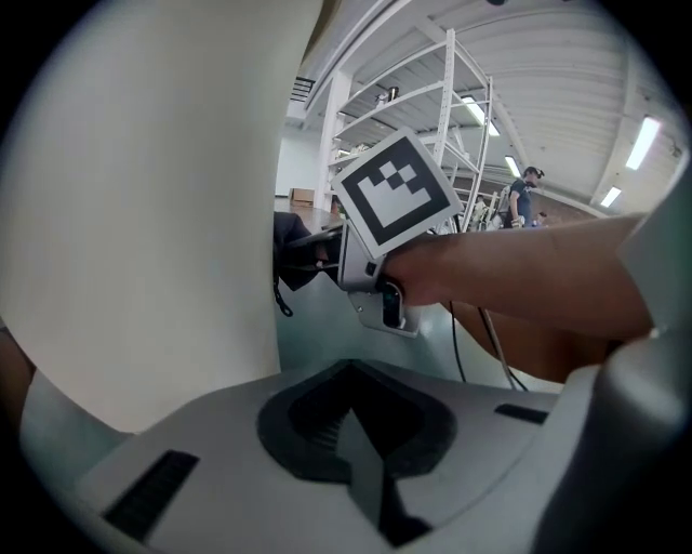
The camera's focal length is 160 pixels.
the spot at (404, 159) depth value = 79 millimeters
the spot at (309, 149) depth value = 4424 millimeters
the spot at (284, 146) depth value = 4110 millimeters
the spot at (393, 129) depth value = 1412 millimeters
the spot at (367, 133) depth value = 1650 millimeters
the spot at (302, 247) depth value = 162 millimeters
